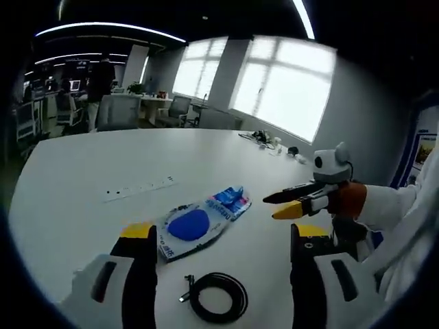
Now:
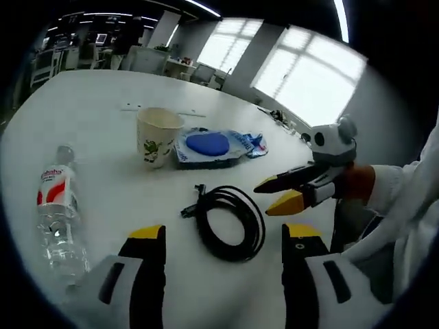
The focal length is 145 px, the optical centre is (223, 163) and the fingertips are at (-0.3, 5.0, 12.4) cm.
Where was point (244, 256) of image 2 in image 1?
[232, 318]
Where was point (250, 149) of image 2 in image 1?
[230, 218]
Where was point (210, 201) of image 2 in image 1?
[200, 285]
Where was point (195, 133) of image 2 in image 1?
[176, 216]
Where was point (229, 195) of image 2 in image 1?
[215, 278]
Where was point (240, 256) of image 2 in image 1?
[229, 319]
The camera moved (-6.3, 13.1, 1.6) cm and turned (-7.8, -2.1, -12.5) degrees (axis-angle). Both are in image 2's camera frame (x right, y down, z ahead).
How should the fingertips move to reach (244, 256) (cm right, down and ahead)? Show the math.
Same point in image 1: (232, 318)
Lens distortion: too large to triangulate
Estimated depth ≈ 15.9 cm
Right of the camera ≈ 2.7 cm
Down from the camera ≈ 12.1 cm
Offset = (right, down, depth) - fingertips = (2.7, 12.1, 15.9) - (-0.3, 5.0, 12.4) = (3.0, 7.1, 3.5) cm
Between the fingers? no
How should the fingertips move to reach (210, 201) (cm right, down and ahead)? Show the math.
Same point in image 1: (200, 285)
Lens distortion: too large to triangulate
Estimated depth ≈ 20.7 cm
Right of the camera ≈ -1.9 cm
Down from the camera ≈ 5.7 cm
Offset = (right, down, depth) - fingertips = (-1.9, 5.7, 20.7) - (-0.3, 5.0, 12.4) = (-1.6, 0.7, 8.3) cm
Between the fingers? no
